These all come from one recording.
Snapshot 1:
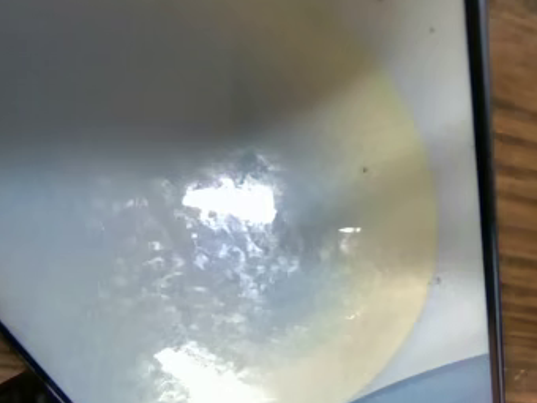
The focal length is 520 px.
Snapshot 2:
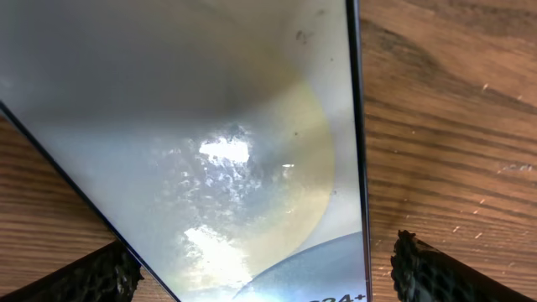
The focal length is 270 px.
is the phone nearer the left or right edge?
left

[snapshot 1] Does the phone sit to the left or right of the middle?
left

